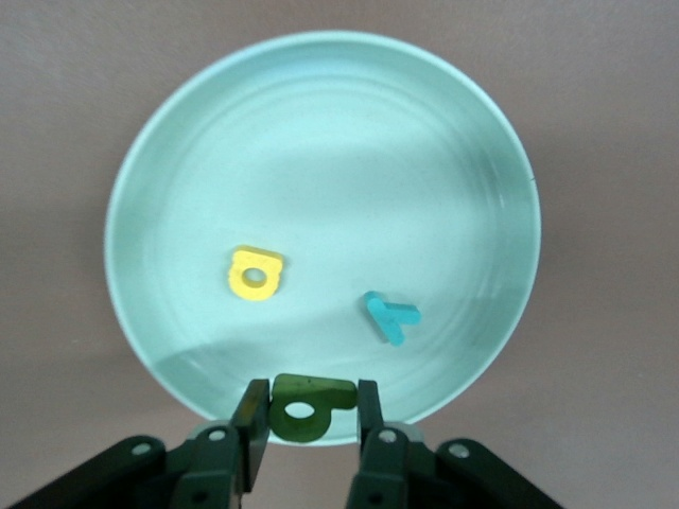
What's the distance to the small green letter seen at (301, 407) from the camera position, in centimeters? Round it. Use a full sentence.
From the lens, the small green letter seen at (301, 407) is about 16 cm away.
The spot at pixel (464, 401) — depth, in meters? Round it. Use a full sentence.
In this image, the depth of the spot at pixel (464, 401) is roughly 0.26 m.
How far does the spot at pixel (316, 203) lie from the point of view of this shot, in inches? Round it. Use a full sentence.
The spot at pixel (316, 203) is at a depth of 8 in.
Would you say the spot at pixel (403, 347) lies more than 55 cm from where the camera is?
no
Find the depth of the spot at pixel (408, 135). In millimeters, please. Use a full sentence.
Looking through the camera, the spot at pixel (408, 135) is about 191 mm away.
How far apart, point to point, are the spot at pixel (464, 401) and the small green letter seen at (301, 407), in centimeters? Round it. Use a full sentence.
As the crow flies, the spot at pixel (464, 401) to the small green letter seen at (301, 407) is 14 cm.
